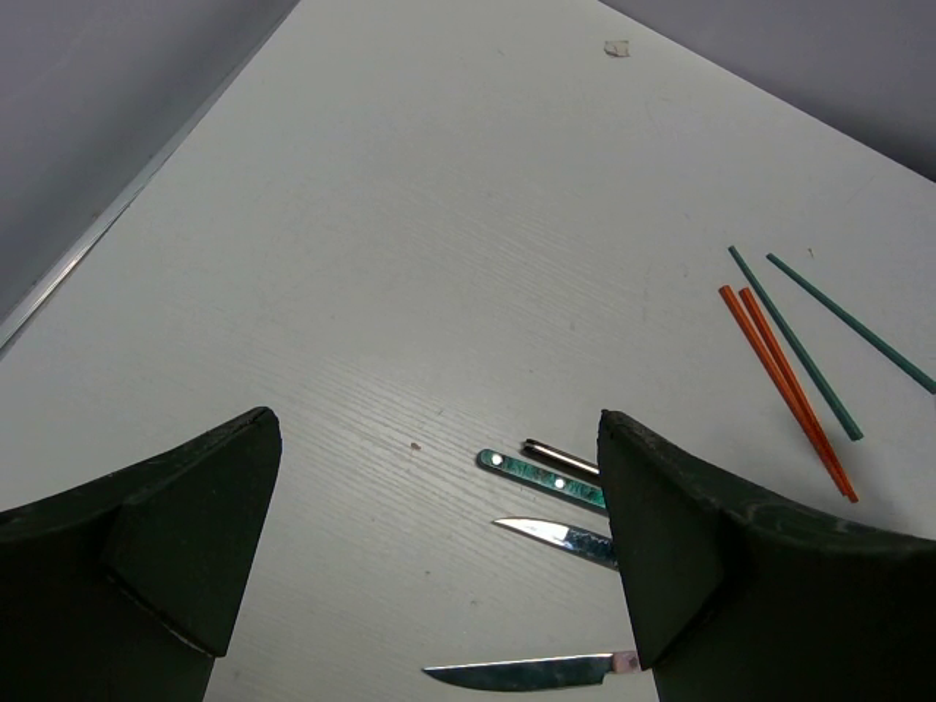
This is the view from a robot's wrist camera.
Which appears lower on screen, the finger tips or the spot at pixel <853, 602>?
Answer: The spot at pixel <853, 602>.
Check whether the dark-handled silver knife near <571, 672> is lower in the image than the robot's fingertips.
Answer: Yes.
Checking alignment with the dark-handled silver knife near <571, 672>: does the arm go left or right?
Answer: Right.
